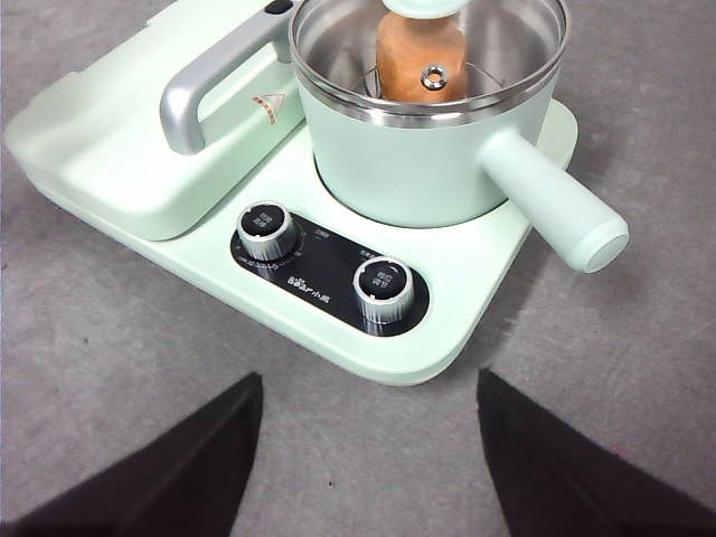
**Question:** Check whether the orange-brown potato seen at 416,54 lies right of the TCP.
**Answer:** yep

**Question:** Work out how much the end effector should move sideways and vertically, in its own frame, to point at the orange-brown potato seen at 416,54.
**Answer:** right by 2.8 centimeters, up by 8.1 centimeters

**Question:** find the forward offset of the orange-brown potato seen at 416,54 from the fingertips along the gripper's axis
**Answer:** around 20.8 centimeters

